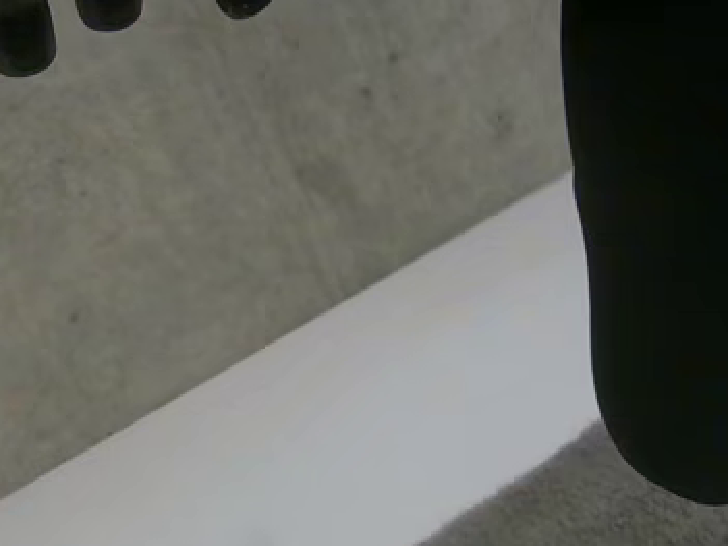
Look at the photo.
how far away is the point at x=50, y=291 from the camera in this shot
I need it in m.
about 0.614 m
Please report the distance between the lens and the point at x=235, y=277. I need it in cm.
about 67.7 cm
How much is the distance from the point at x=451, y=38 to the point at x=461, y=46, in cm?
about 1.3 cm
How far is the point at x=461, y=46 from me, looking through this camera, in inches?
about 29.7 in
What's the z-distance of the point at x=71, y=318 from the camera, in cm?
about 62.2 cm
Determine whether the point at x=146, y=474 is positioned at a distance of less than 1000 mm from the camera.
yep
